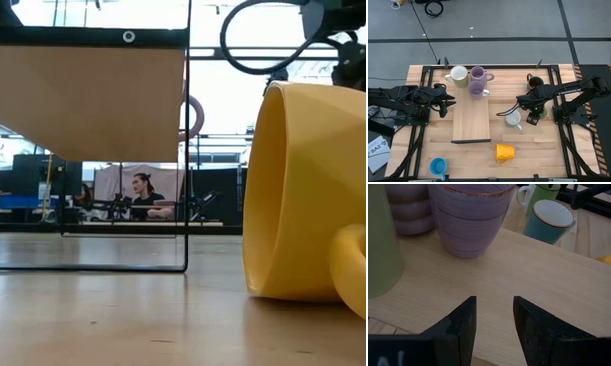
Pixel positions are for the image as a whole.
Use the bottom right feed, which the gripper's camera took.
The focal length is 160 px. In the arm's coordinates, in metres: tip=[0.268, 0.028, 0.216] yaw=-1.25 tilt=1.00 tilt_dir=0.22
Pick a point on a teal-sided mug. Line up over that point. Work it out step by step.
Teal-sided mug: pixel (548, 221)
Spot straight below the gripper: (480, 340)
Offset right in the image ≈ 0.148 m
Offset up in the image ≈ 0.263 m
Image right, in the arm's axes = (cos(yaw), sin(yaw)) = (cos(-1.25), sin(-1.25)) = (0.315, -0.949)
Image up, in the arm's axes = (-sin(yaw), cos(yaw)) = (0.949, 0.315)
Move = offset right × image right + offset up × image up = 0.148 × (0.315, -0.949) + 0.263 × (0.949, 0.315) = (0.296, -0.058) m
Target = tip + move = (0.268, 0.028) + (0.296, -0.058) = (0.564, -0.030) m
Length of the move = √(0.296² + (-0.058)²) = 0.302 m
Lined up before moving (within 0.02 m)? 0.302 ≥ 0.02, so no
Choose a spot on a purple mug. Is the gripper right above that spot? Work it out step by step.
Purple mug: pixel (469, 216)
Spot straight below the gripper: (480, 340)
Offset right in the image ≈ -0.025 m
Offset up in the image ≈ 0.086 m
Image right, in the arm's axes = (cos(yaw), sin(yaw)) = (cos(-1.25), sin(-1.25)) = (0.315, -0.949)
Image up, in the arm's axes = (-sin(yaw), cos(yaw)) = (0.949, 0.315)
Move = offset right × image right + offset up × image up = -0.025 × (0.315, -0.949) + 0.086 × (0.949, 0.315) = (0.074, 0.051) m
Target = tip + move = (0.268, 0.028) + (0.074, 0.051) = (0.342, 0.079) m
Length of the move = √(0.074² + 0.051²) = 0.090 m
Lined up (within 0.02 m)? 0.090 ≥ 0.02, so no
